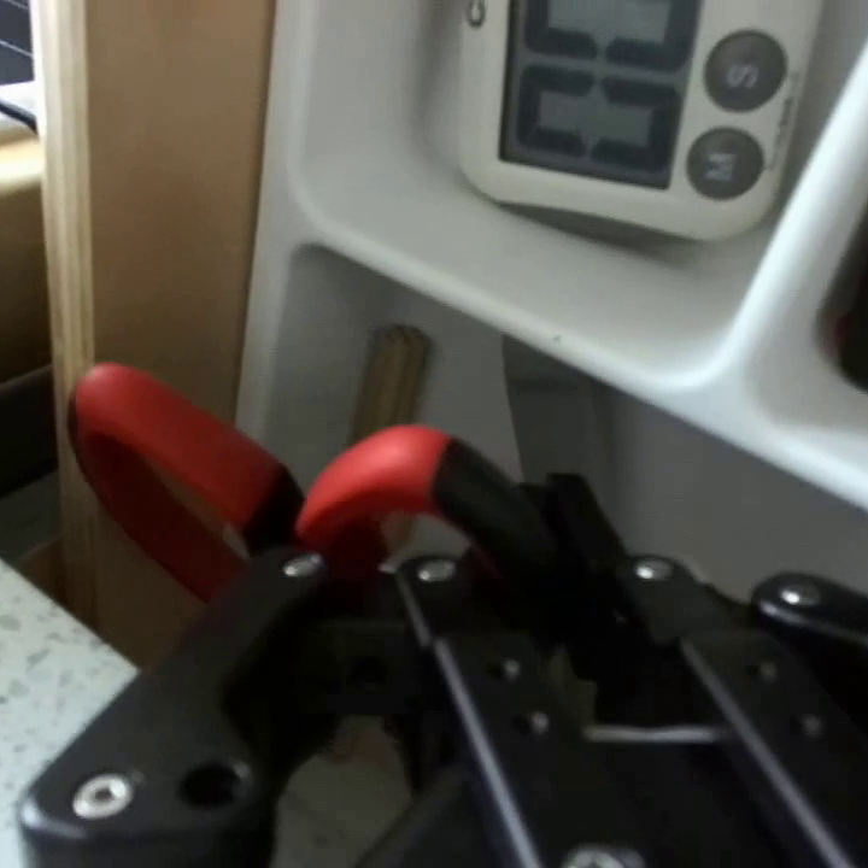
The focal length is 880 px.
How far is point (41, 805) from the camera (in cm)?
8.2
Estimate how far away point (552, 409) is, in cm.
20.2
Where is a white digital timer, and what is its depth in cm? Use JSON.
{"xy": [631, 94], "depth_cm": 15.9}
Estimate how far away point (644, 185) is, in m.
0.165
